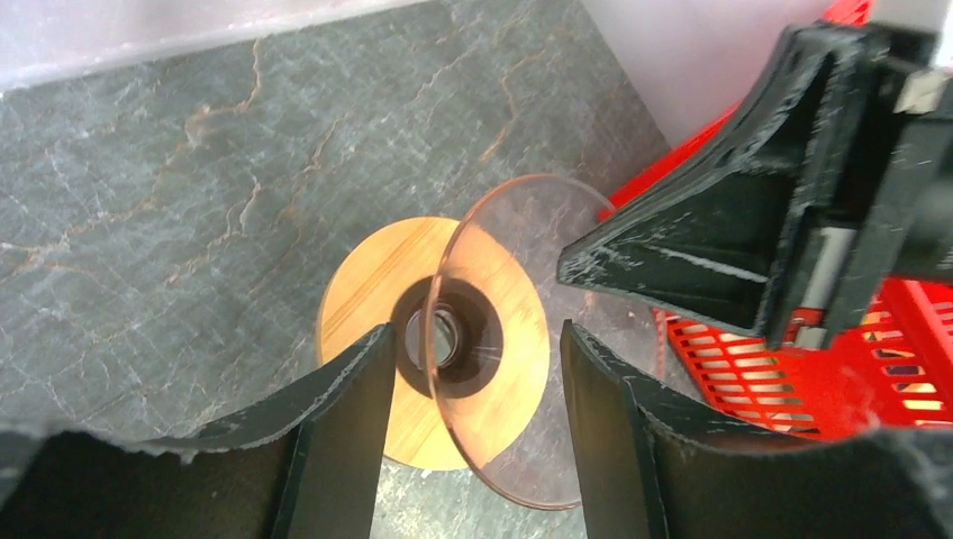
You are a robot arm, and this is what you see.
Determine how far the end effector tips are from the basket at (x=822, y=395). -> Roughly 406 millimeters.
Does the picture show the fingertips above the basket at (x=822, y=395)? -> Yes.
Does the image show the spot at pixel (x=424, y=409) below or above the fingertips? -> Below.
